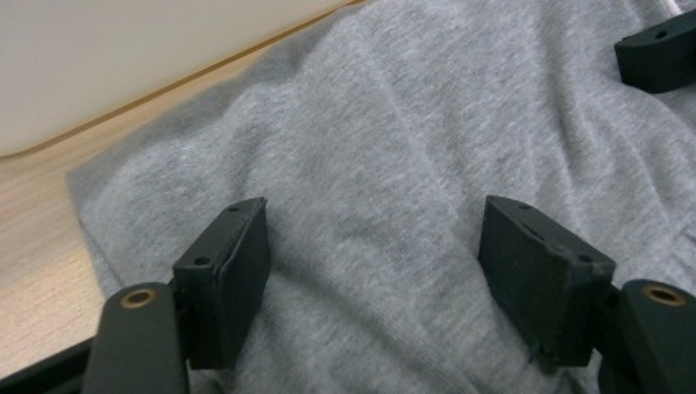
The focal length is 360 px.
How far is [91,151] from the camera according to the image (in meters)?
0.12

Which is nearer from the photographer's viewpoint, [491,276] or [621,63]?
[491,276]

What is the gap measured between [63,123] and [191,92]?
0.139 ft

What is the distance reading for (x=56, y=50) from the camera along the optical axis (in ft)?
0.33

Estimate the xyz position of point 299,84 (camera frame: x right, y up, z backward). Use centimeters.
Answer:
(-1.5, 3.5, -11.1)

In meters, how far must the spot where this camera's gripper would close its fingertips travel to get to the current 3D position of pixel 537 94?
0.07

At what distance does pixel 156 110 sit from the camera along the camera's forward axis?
0.433 ft

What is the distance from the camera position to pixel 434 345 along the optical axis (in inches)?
3.20

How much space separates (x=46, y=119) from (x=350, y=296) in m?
0.11

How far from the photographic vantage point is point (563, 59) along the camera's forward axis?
0.12 metres

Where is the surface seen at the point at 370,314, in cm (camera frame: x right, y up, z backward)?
(0.5, -2.7, -8.2)

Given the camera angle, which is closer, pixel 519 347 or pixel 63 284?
pixel 519 347

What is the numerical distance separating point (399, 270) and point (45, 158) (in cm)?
12.4

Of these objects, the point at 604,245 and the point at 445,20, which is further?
the point at 445,20

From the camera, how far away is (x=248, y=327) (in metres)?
0.08

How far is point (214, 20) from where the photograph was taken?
12.3 centimetres

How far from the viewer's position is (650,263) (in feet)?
0.30

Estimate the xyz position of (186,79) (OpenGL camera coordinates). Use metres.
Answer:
(-0.062, 0.045, -0.136)

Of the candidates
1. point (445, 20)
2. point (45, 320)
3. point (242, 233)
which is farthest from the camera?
point (445, 20)

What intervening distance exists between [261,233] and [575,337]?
0.07 m

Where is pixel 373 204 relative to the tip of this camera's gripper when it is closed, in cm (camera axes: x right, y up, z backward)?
(-0.3, 0.6, 2.3)

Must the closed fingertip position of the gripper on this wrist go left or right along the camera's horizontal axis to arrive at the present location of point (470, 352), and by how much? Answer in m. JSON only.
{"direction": "right", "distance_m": 0.018}

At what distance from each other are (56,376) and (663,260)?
0.13 m

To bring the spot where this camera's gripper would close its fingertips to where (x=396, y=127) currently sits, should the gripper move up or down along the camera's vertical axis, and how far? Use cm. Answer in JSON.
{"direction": "up", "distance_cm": 2.7}

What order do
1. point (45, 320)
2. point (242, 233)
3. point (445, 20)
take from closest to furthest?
1. point (242, 233)
2. point (45, 320)
3. point (445, 20)

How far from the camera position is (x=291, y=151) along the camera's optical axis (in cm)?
10.0

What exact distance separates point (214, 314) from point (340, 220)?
0.123 feet
